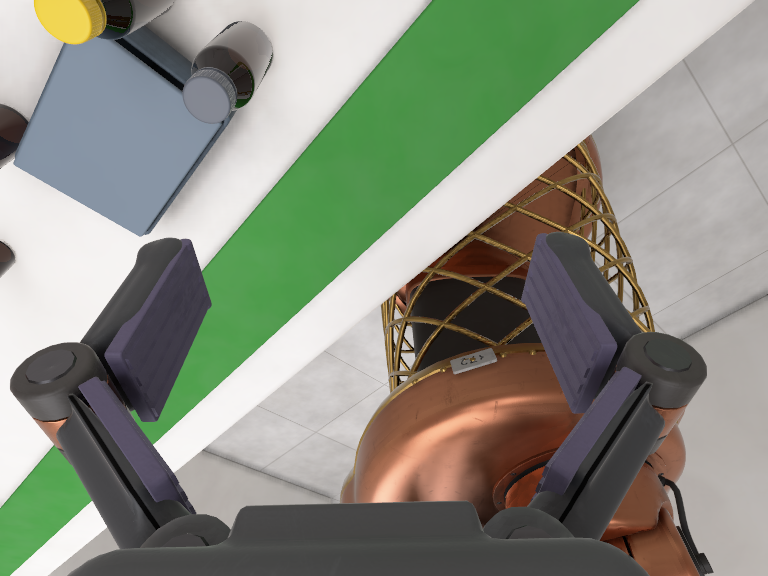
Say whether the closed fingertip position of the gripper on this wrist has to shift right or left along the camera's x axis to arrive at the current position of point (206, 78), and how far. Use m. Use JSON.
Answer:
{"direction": "left", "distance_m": 0.074}

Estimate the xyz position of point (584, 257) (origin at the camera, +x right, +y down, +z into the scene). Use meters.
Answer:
(0.052, -0.008, 0.119)

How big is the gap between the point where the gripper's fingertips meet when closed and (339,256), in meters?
0.249

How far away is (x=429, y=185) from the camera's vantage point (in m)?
0.342

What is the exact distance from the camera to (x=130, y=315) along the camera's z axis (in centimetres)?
10.2

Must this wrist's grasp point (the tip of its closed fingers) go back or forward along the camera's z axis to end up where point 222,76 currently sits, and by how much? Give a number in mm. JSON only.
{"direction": "forward", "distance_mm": 77}

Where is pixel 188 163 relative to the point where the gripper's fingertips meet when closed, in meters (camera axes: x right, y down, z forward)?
(-0.119, -0.073, 0.155)

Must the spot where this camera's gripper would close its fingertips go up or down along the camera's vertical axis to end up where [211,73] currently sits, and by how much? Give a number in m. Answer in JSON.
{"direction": "up", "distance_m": 0.093}

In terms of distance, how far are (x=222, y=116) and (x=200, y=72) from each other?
2.1 centimetres

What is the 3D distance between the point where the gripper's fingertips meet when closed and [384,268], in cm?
26.3

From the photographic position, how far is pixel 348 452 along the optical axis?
1918mm

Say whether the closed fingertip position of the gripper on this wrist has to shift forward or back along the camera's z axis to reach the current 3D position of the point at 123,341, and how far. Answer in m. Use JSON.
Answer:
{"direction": "back", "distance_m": 0.040}

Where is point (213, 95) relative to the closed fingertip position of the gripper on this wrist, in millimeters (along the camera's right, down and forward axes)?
(-73, -82, 73)

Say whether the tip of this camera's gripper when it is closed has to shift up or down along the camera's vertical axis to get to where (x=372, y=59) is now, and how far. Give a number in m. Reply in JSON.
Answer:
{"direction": "up", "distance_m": 0.139}

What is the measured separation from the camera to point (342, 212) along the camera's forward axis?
13.98 inches

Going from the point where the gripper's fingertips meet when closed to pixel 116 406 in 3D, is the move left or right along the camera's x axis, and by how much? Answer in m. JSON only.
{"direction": "left", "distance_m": 0.044}

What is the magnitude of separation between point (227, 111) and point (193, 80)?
18 mm

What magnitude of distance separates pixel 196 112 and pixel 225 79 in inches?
0.81

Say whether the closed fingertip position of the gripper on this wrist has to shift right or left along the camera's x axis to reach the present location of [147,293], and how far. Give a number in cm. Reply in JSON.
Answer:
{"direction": "left", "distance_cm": 5.1}

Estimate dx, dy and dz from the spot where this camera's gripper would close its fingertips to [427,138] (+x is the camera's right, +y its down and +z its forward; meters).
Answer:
(0.036, -0.098, 0.182)
